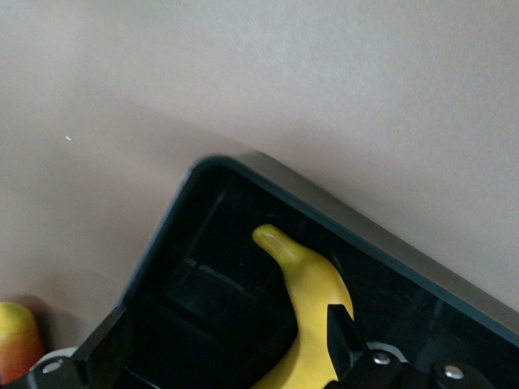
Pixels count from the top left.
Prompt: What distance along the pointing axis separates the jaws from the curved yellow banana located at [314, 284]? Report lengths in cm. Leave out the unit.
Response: 3.3

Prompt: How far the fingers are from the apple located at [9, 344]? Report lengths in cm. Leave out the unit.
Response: 19.5

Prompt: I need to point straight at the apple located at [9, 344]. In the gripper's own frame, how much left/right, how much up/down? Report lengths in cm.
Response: 17.0 to the left / 6.0 down

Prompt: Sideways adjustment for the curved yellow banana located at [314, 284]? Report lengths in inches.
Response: 1.9 to the right

